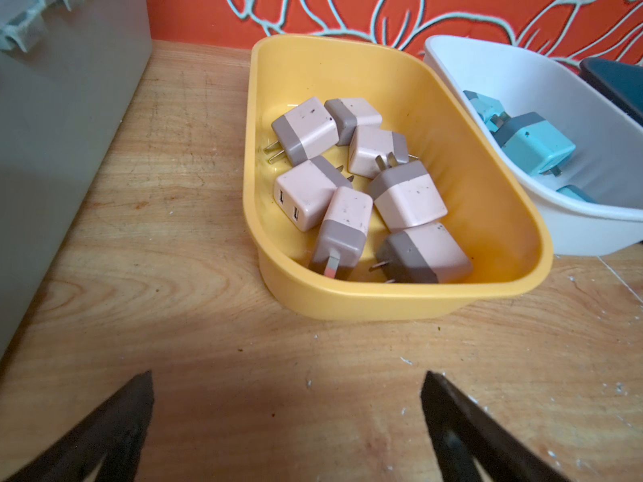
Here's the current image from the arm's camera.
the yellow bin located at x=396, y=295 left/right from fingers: 4.6 cm right
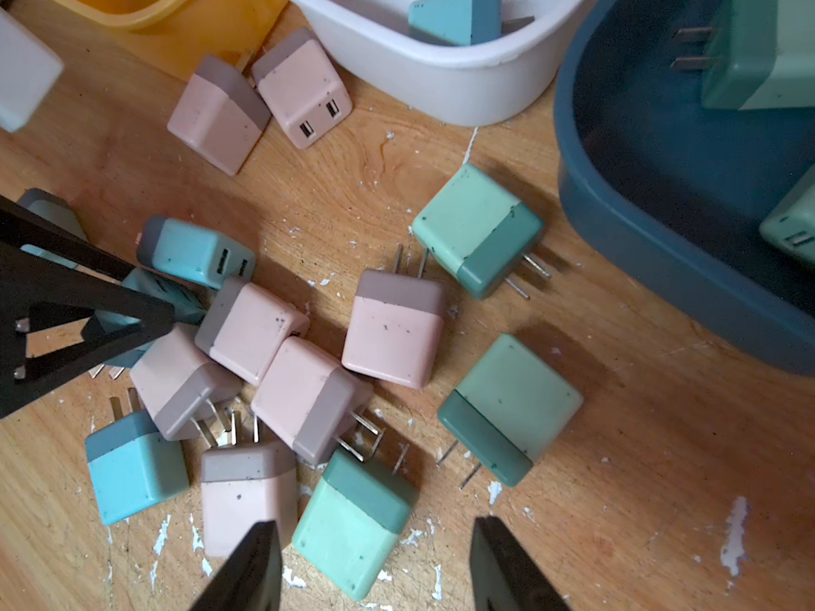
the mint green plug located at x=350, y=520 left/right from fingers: 1.1 cm left
